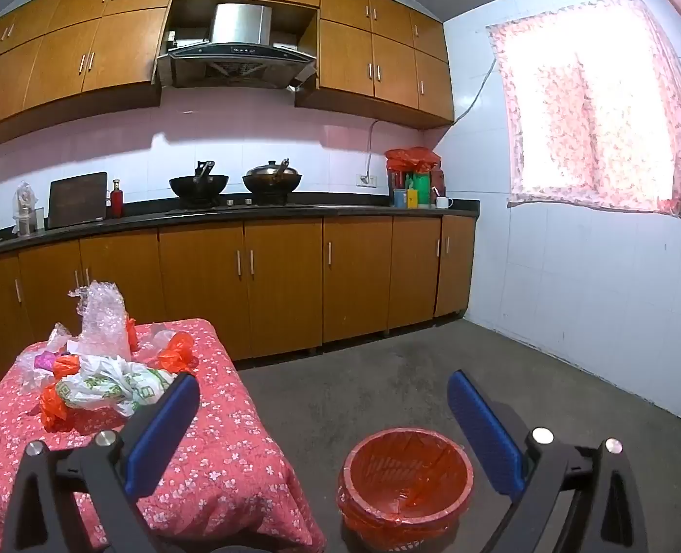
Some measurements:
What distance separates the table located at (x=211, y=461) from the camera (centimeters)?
27.8 centimeters
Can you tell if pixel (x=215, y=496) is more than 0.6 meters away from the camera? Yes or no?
no
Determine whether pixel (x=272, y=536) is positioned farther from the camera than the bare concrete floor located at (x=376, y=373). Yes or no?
no
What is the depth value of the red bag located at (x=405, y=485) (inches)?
24.2 inches
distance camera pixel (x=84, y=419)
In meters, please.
0.284 meters
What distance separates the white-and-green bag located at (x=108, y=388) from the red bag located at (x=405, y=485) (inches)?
27.5 inches
